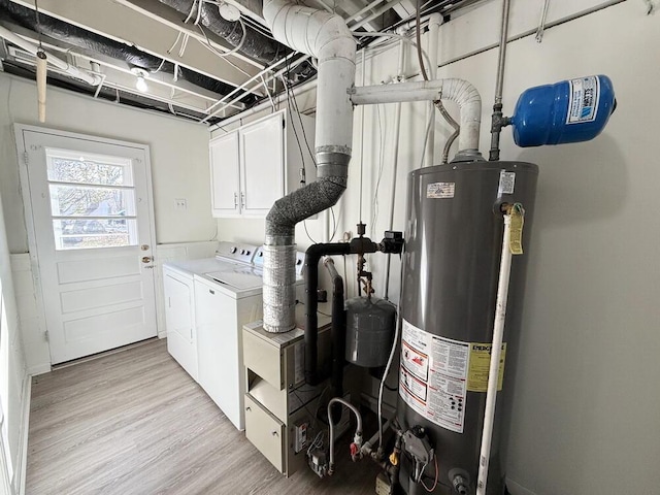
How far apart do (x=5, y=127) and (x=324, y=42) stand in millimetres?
2754

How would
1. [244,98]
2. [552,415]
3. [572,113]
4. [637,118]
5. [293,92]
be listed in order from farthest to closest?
1. [244,98]
2. [293,92]
3. [552,415]
4. [637,118]
5. [572,113]

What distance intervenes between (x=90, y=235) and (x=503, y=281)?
3331 millimetres

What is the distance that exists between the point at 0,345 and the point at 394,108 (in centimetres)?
247

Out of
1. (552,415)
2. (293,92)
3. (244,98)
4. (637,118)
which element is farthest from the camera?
(244,98)

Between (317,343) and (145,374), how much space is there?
1.92 m

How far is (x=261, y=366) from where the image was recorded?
1.45 m

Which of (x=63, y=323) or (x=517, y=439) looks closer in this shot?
(x=517, y=439)

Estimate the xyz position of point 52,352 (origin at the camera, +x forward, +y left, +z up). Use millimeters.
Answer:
(2377, 2529, -953)

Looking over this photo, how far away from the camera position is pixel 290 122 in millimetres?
1856

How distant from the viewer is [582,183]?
1107 millimetres

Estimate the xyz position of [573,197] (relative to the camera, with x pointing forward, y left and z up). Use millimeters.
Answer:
(1129, -1054, 216)

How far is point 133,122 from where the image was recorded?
8.80 ft

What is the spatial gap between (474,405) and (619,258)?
845 millimetres

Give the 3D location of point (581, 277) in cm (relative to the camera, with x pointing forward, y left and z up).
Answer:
(114, -109, -13)

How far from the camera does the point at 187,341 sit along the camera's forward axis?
7.30ft

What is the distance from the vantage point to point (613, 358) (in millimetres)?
1092

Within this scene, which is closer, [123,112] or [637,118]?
[637,118]

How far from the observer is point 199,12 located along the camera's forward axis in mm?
1383

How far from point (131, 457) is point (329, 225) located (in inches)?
74.9

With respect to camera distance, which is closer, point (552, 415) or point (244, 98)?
point (552, 415)

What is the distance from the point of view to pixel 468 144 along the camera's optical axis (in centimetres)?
103

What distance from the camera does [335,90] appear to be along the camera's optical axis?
1.19 metres
